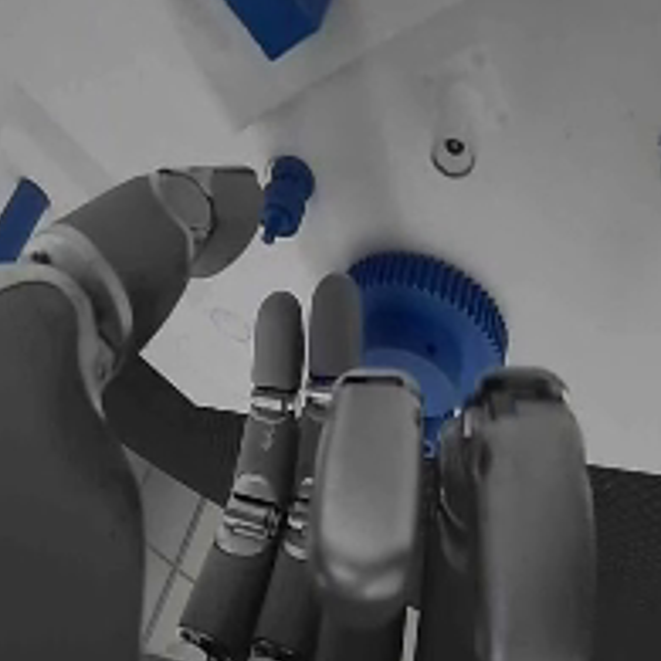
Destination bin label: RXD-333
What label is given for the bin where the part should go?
The destination bin label is RXD-333.

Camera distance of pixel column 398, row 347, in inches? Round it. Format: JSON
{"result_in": 5}

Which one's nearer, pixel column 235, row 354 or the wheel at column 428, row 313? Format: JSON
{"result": "wheel at column 428, row 313"}

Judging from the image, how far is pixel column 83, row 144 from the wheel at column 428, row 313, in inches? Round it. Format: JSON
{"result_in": 5}

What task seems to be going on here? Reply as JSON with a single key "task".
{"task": "a robot hand reaching over a table to handle or assemble blue parts"}

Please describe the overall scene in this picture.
A grey robotic hand with jointed fingers reaches over a pale work surface. Several blue parts lie around it, including a round one with a ridged edge, and there is a small round pale piece with a dark centre. Part of a tiled floor shows near the bottom.

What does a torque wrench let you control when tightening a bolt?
How much turning force is applied

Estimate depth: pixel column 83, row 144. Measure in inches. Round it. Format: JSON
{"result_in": 6}

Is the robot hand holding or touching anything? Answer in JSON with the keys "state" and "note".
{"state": "unclear", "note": "the fingers are close to blue parts, but no firm grasp is plain to see"}

